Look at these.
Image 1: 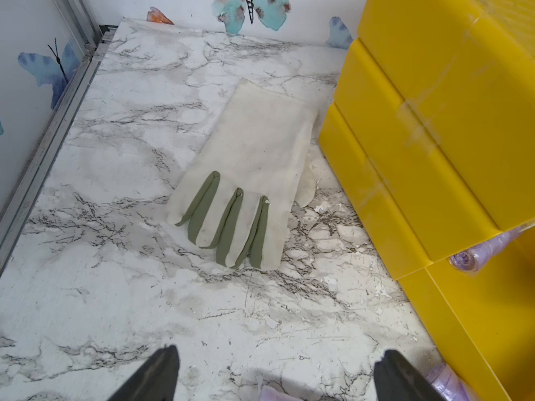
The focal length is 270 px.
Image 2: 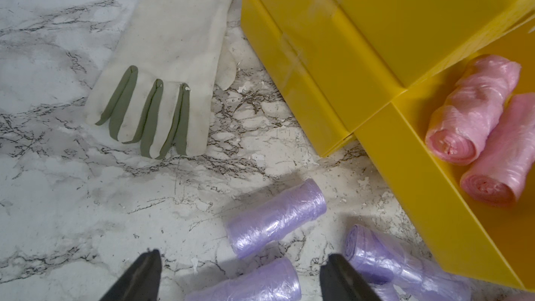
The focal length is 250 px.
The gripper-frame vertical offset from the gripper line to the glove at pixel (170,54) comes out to 1.0 cm up.
